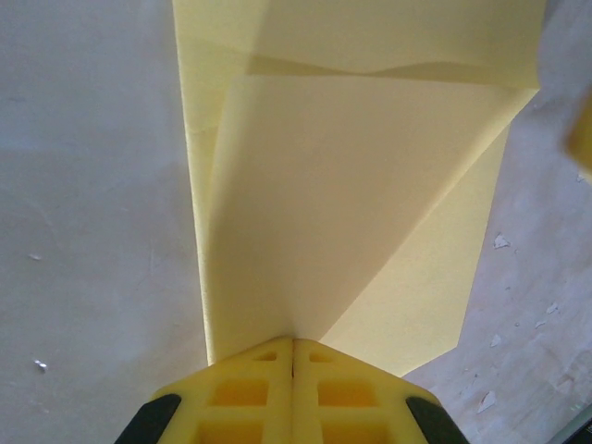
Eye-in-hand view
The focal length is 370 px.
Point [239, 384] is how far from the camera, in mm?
71 millimeters
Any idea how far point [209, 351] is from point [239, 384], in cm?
1.3 centimeters
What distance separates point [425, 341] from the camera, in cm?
12.8 centimeters
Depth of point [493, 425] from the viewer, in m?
0.197 meters
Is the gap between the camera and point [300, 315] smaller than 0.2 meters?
yes
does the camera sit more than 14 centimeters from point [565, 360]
yes
